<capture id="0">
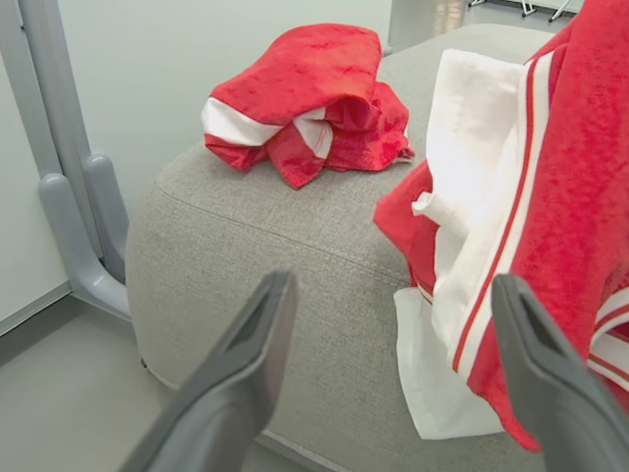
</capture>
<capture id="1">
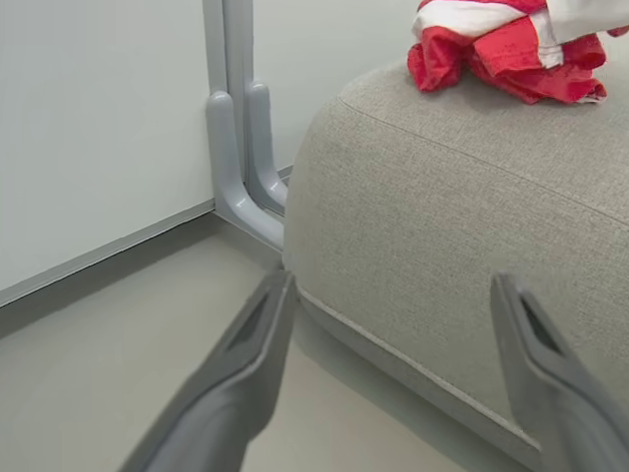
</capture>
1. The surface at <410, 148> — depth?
0.413 meters
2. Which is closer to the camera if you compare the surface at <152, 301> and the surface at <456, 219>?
the surface at <456, 219>
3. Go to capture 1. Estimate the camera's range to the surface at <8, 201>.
0.547 meters
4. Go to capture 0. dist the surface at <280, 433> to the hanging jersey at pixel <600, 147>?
0.396 meters
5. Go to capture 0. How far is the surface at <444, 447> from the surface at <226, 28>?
0.754 meters
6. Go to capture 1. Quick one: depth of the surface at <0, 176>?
0.531 meters
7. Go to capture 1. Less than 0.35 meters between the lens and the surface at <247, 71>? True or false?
false
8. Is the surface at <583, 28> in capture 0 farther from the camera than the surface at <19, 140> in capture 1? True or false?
false
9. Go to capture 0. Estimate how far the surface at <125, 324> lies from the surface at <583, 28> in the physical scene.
0.728 meters
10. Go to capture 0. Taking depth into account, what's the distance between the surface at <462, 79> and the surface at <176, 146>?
0.680 meters
